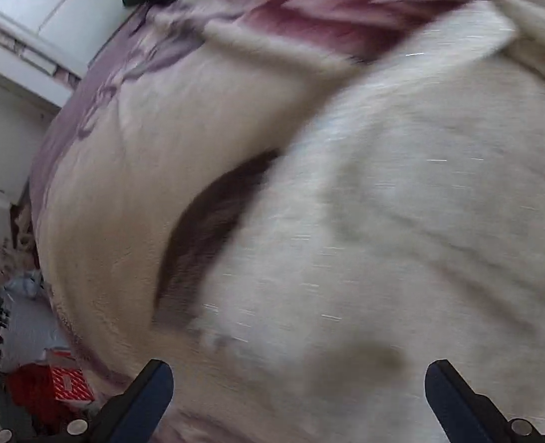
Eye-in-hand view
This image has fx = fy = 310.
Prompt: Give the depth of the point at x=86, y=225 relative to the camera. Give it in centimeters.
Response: The camera is 27.1 cm from the point at x=86, y=225.

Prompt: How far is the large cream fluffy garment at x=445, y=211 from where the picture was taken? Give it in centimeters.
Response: That's 10.9 cm.

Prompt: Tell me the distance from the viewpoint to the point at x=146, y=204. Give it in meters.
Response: Somewhere near 0.226 m.

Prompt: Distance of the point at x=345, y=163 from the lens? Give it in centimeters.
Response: I'd say 13.0 cm.

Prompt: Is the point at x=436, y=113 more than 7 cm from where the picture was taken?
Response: Yep.

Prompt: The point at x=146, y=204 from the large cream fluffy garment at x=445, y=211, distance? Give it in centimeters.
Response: ~20.6 cm

